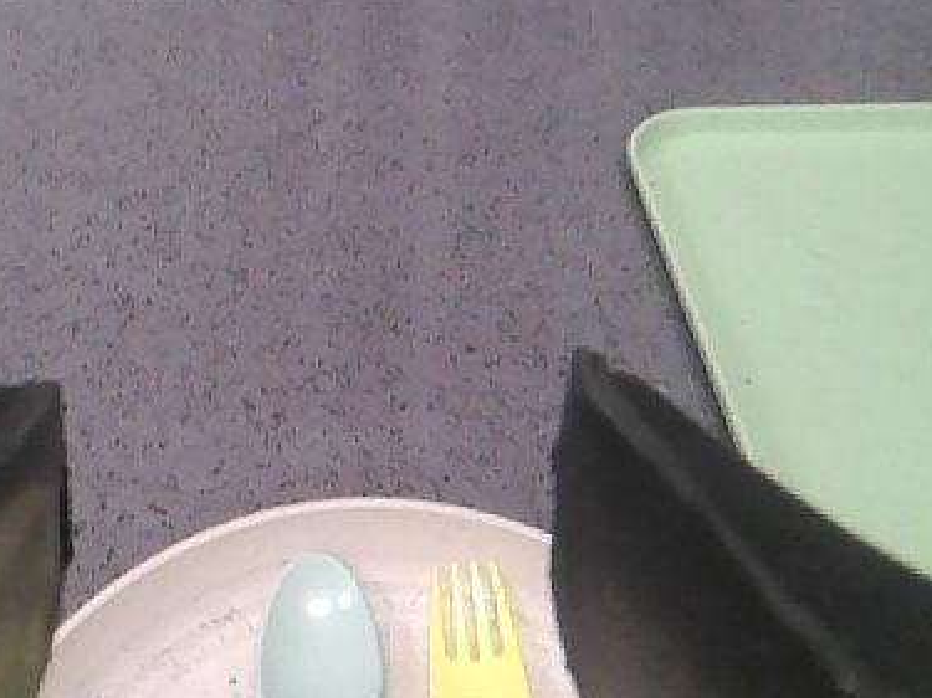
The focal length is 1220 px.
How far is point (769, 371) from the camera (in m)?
0.409
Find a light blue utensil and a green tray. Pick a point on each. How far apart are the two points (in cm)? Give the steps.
Light blue utensil: pixel (321, 669), depth ~ 31.8 cm
Green tray: pixel (886, 264), depth ~ 44.9 cm
Offset across the image ~ 22.9 cm
Depth offset = 44.9 - 31.8 = 13.1 cm
Straight-line distance = sqrt(offset across the image**2 + depth offset**2) = sqrt(22.9**2 + 13.1**2) = 26.4 cm
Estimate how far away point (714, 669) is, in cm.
8.3
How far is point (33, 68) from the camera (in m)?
0.581
